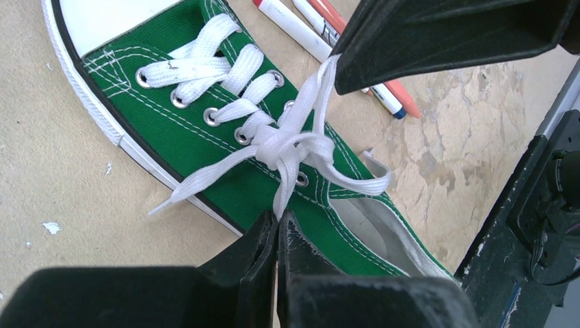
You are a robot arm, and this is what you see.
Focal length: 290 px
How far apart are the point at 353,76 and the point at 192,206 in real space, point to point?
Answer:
My estimate is 11.3 cm.
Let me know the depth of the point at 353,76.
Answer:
Depth: 12.1 cm.
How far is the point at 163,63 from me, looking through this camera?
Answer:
Roughly 12.7 cm.
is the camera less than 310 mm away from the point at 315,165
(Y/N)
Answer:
Y
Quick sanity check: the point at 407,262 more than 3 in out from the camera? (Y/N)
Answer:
Y
